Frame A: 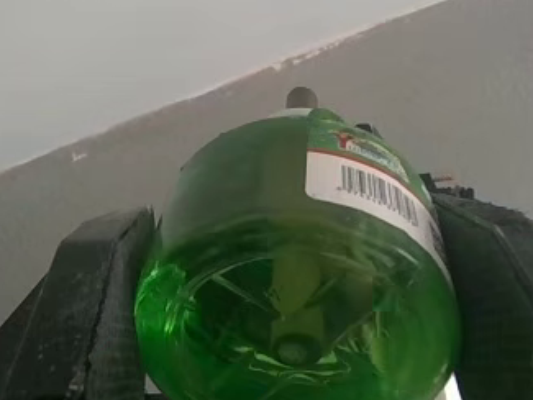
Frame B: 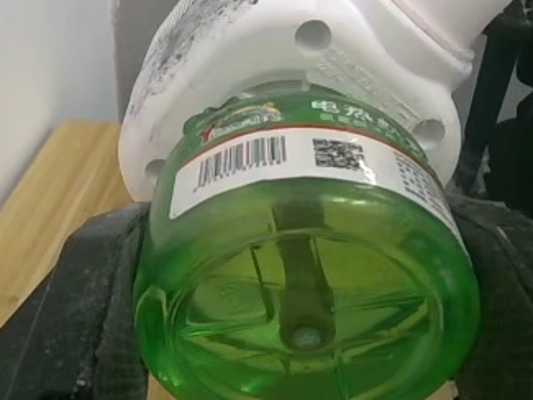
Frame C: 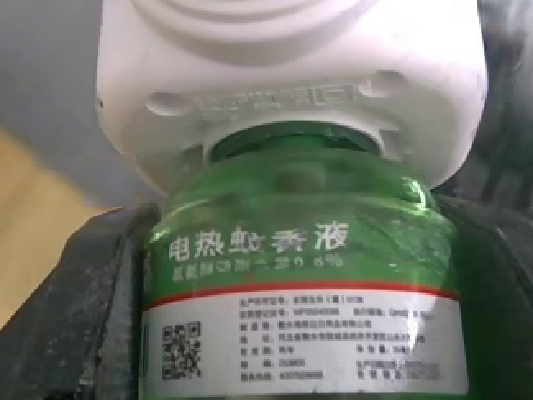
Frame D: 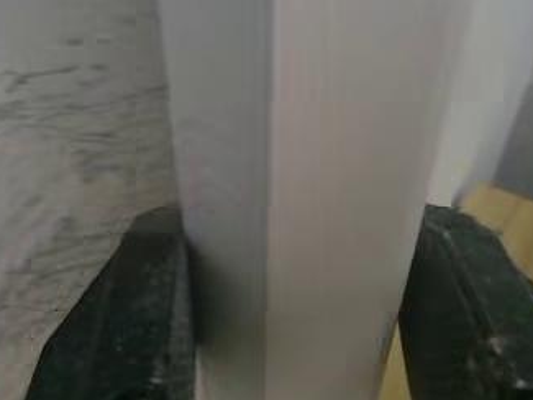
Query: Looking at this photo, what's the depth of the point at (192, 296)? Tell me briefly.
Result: Roughly 86 mm.
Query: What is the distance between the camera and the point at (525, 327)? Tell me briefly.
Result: Maybe 67 mm.
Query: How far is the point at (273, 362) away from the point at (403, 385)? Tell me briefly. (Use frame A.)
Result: approx 17 mm
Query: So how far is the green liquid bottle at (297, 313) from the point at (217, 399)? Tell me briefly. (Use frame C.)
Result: I'd say 12 mm.
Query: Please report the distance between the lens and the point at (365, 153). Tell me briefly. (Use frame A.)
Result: Somewhere near 87 mm.
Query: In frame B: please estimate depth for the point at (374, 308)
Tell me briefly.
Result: It's roughly 81 mm from the lens.
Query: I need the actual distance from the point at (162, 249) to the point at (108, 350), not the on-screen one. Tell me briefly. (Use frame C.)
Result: I'd say 17 mm.
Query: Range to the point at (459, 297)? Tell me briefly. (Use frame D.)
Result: Estimated at 71 mm.
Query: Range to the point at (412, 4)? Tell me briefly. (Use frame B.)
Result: It's 102 mm away.
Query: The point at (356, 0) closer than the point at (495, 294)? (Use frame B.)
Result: No
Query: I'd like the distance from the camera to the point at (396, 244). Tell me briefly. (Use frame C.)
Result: Close to 73 mm.
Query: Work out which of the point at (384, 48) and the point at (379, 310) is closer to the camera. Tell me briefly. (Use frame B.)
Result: That would be the point at (379, 310).
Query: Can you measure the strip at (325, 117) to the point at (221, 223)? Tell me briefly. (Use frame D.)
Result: About 19 mm apart.
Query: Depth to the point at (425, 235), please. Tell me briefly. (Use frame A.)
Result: That's 81 mm.
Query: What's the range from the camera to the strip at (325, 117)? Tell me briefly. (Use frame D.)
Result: The camera is 66 mm from the strip at (325, 117).
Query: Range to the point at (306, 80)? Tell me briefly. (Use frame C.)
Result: Roughly 76 mm from the viewpoint.
